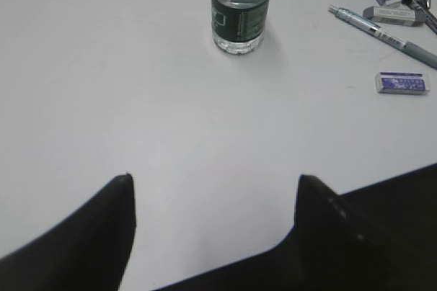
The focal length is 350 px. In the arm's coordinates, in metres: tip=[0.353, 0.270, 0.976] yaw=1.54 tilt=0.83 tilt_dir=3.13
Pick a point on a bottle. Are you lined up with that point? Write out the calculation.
Bottle: pixel (241, 6)
Where the gripper would land if lowered vertically: (213, 249)
Error right in the image ≈ 0.026 m
Error up in the image ≈ 0.202 m
Image right, in the arm's axes = (cos(yaw), sin(yaw)) = (cos(1.54), sin(1.54)) = (0.031, 1.000)
Image up, in the arm's axes = (-sin(yaw), cos(yaw)) = (-1.000, 0.031)
Move = error right × image right + error up × image up = 0.026 × (0.031, 1.000) + 0.202 × (-1.000, 0.031) = (-0.201, 0.032) m
New position = tip + move = (0.353, 0.270) + (-0.201, 0.032) = (0.152, 0.302) m
Distance to move = √((-0.201)² + 0.032²) = 0.204 m
Lined up (within 0.02 m)? 0.204 ≥ 0.02, so no
